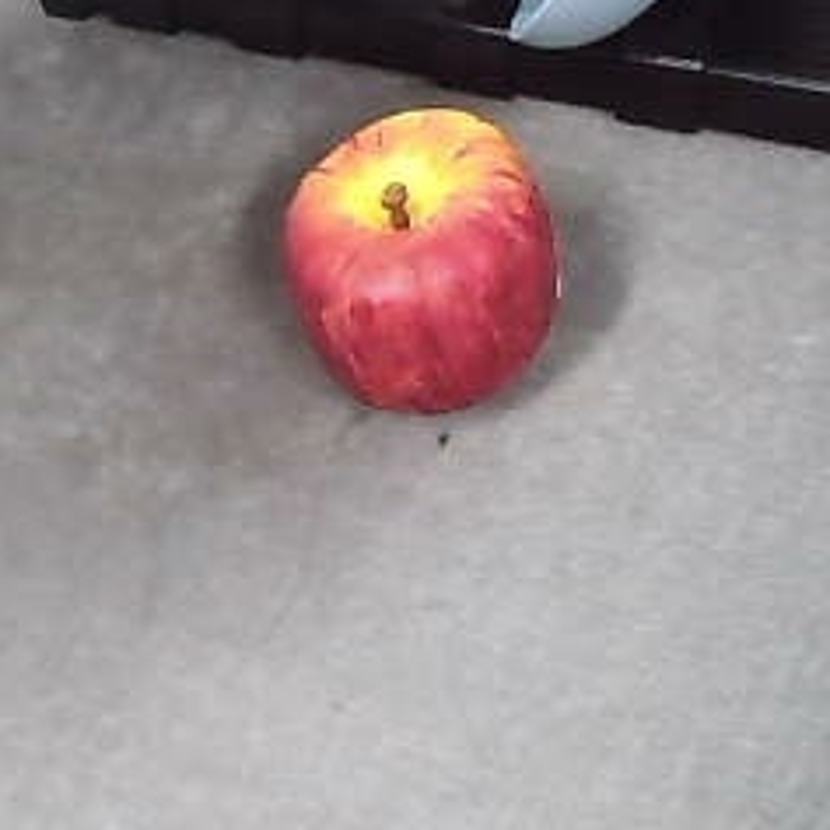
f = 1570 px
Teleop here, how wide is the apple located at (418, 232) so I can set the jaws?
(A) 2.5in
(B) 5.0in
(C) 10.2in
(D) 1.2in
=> (A) 2.5in
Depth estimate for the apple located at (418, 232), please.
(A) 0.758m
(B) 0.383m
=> (B) 0.383m
